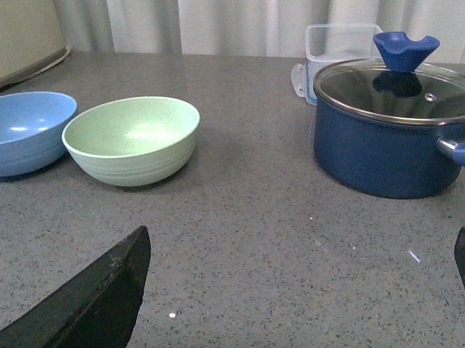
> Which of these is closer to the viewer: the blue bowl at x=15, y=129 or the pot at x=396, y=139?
pot
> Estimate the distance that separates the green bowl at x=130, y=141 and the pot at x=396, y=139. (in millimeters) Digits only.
298
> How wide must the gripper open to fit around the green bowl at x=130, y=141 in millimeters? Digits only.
128
